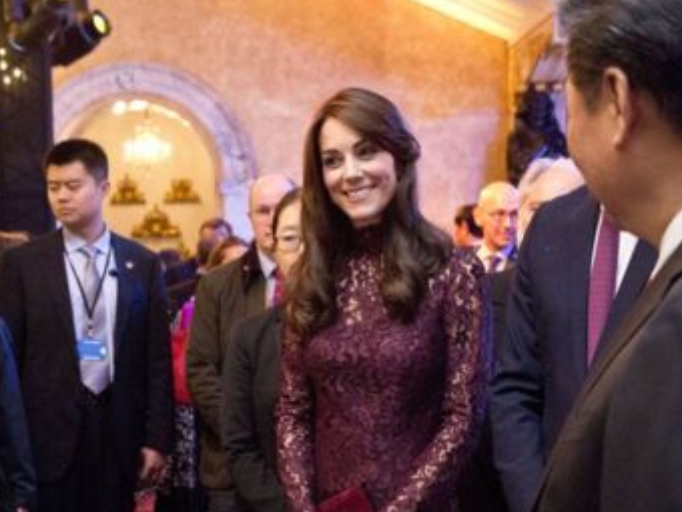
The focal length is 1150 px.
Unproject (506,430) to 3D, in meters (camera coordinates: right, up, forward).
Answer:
(0.38, -0.40, 2.63)

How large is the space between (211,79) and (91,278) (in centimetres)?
979

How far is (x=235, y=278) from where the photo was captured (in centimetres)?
394

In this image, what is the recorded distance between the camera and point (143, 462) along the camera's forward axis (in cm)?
412

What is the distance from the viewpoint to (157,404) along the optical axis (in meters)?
4.14

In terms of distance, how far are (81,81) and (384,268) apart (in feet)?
37.1

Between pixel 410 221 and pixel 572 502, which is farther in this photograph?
pixel 410 221

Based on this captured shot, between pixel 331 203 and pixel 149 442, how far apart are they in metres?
1.76

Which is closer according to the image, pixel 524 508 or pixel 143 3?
pixel 524 508

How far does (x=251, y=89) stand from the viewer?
44.9ft

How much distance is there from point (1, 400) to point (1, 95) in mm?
4584

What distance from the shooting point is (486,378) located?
8.37 feet

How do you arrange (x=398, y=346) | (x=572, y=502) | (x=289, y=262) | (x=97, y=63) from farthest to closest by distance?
(x=97, y=63) > (x=289, y=262) > (x=398, y=346) > (x=572, y=502)

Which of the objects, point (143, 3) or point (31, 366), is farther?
point (143, 3)

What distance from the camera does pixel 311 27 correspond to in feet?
45.1

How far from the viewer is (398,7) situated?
45.3 feet

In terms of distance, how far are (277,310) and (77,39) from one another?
5073 mm

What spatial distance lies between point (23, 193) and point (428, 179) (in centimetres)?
747

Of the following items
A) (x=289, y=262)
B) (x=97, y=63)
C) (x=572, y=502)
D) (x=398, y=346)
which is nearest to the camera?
(x=572, y=502)

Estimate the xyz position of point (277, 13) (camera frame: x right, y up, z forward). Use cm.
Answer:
(-75, 287, 1370)

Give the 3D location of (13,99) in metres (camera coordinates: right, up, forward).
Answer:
(-2.07, 0.99, 7.25)

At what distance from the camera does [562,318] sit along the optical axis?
248 centimetres

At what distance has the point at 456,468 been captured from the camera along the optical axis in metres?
2.49
